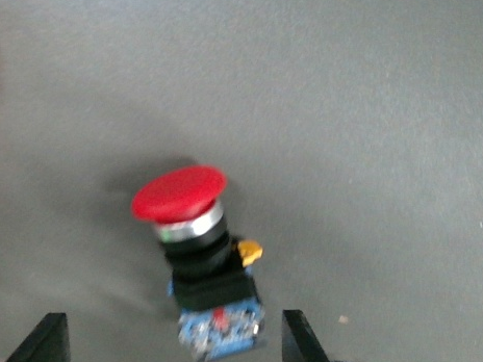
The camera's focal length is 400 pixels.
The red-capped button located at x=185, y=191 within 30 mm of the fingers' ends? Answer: No.
